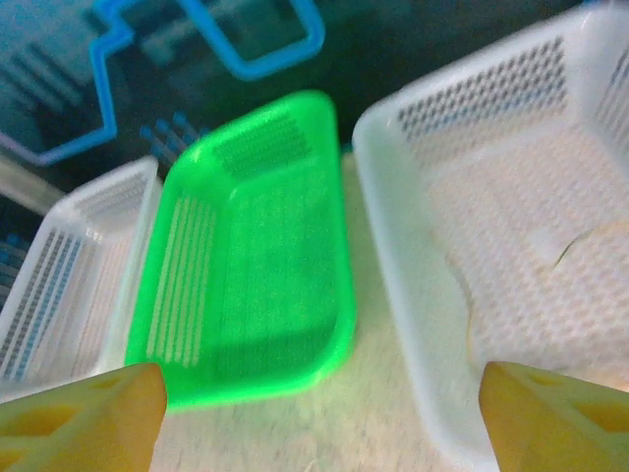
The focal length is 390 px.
Q1. Tell me which of pixel [454, 34] and pixel [295, 151] sits nearer to the lens. Tell me briefly.
A1. Closer: pixel [454, 34]

Q2. Next: pixel [613, 379] or pixel [509, 247], which is closer to the camera? Answer in a sentence.
A2. It's pixel [613, 379].

Q3. how far is it pixel [295, 151] to pixel [554, 323]
Tell me briefly.
A3. About 38.9 cm, straight-line.

Q4. Estimate depth: pixel [554, 323]. Tell me briefly.
A4. Estimated at 32.4 cm.

Q5. closer one? pixel [489, 86] / pixel [389, 88]
Tell me briefly.
A5. Pixel [489, 86], I think.

Q6. How far apart are pixel [509, 247] and pixel [613, 379] in real space, point to point? Tell me briefly.
A6. About 13.5 cm apart.

